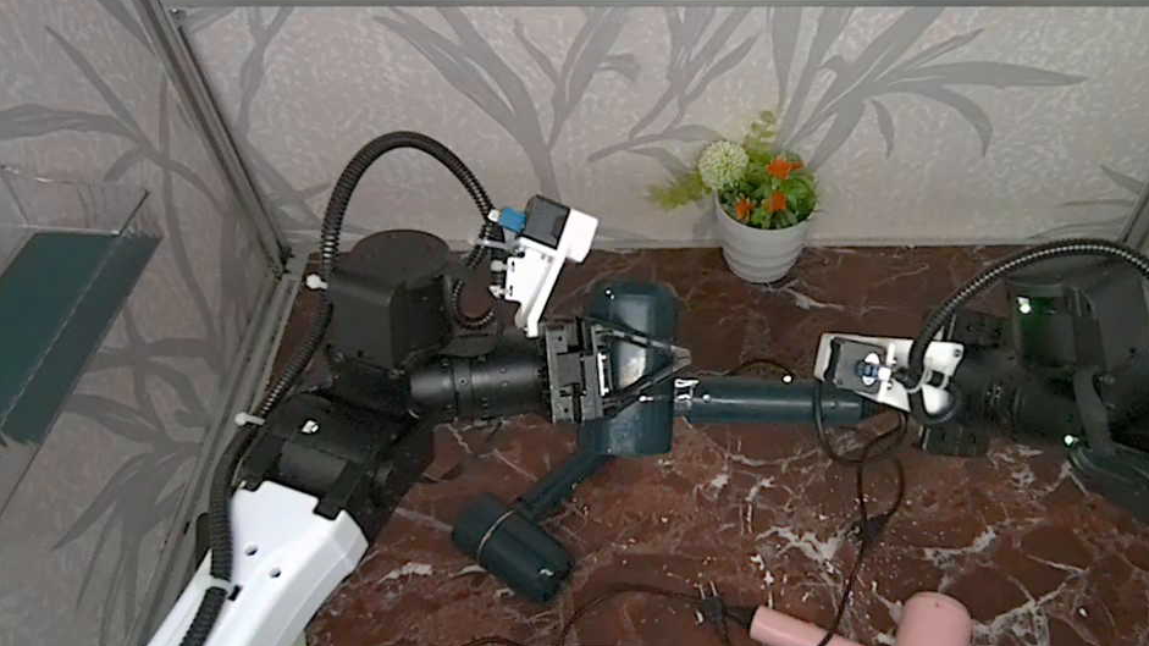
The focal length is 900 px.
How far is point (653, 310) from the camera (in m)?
0.611
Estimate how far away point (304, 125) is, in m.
1.118
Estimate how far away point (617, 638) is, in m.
0.895
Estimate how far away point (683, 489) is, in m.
1.001
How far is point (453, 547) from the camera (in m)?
0.933
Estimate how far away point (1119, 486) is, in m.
0.471
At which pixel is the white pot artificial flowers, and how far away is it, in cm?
(764, 199), 107.7 cm
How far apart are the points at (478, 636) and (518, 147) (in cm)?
59.6
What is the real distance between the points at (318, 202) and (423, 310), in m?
0.774
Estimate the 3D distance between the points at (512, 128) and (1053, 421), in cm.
79.3
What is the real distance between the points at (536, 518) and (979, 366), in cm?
52.9
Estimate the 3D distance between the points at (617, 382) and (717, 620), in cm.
39.6
